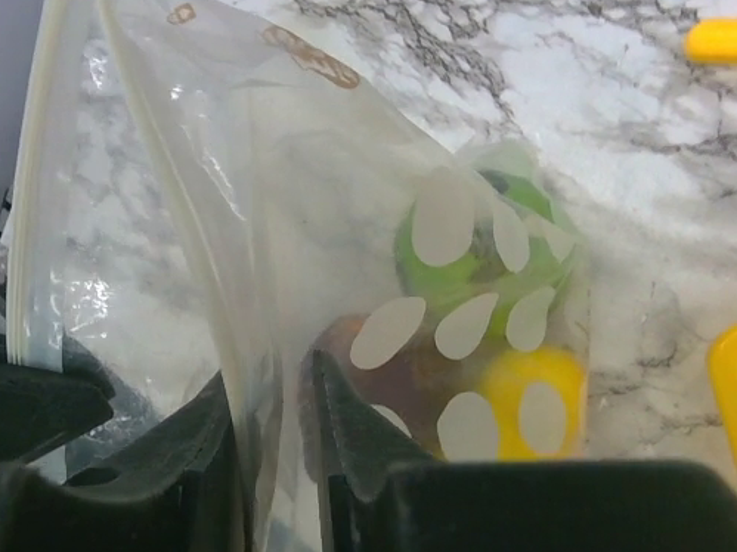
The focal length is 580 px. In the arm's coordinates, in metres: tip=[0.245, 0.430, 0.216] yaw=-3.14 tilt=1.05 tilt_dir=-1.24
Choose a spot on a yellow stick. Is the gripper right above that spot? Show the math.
Yellow stick: pixel (731, 37)
Where the gripper would land: (474, 350)
Offset right in the image ≈ 0.123 m
Offset up in the image ≈ 0.136 m
Image right, in the arm's axes = (cos(yaw), sin(yaw)) = (cos(-3.14), sin(-3.14)) = (-1.000, -0.002)
Image up, in the arm's axes = (-sin(yaw), cos(yaw)) = (0.002, -1.000)
Move = offset right × image right + offset up × image up = 0.123 × (-1.000, -0.002) + 0.136 × (0.002, -1.000) = (-0.123, -0.136) m
Goal = tip + move = (0.245, 0.430) + (-0.123, -0.136) = (0.122, 0.294) m
Length of the move = √((-0.123)² + (-0.136)²) = 0.183 m
Lined up (within 0.02 m)? 0.183 ≥ 0.02, so no
